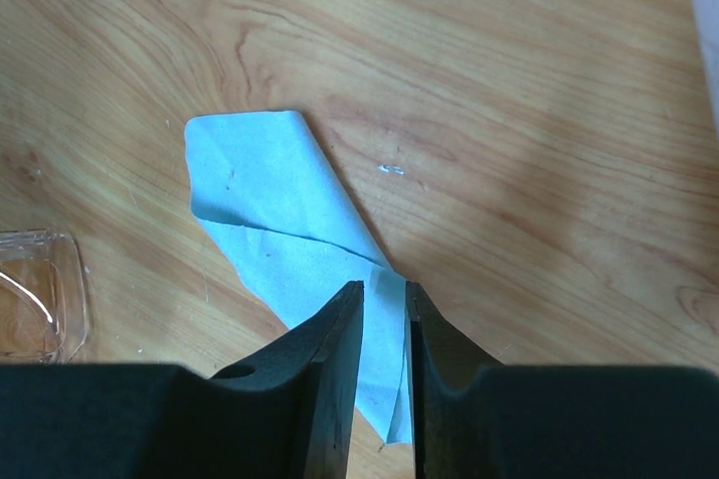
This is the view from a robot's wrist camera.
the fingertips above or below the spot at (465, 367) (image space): Above
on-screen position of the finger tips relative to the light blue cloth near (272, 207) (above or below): Below
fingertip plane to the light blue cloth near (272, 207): 1.3 inches
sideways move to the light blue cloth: Left 1.7 inches
